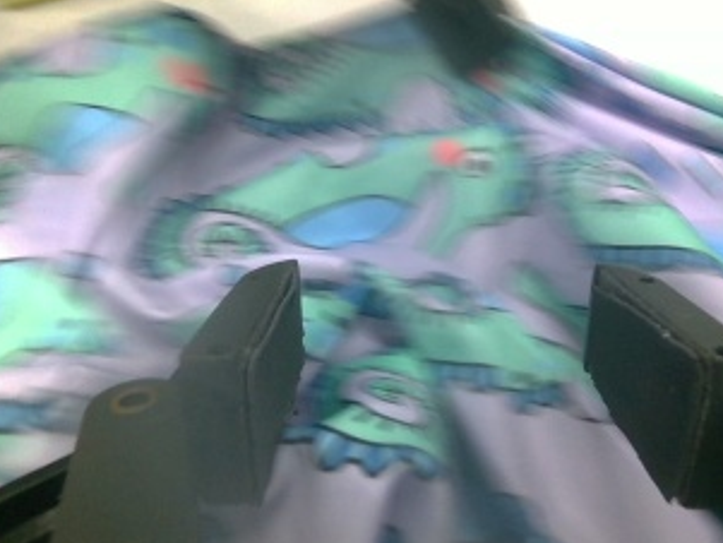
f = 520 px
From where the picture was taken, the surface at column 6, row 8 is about 24.2 cm away.
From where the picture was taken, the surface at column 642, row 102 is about 20.3 cm away.
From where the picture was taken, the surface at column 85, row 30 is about 23.4 cm away.
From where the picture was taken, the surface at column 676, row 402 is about 6.9 cm away.
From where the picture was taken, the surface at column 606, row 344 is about 8.7 cm away.
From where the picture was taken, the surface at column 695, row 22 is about 23.8 cm away.
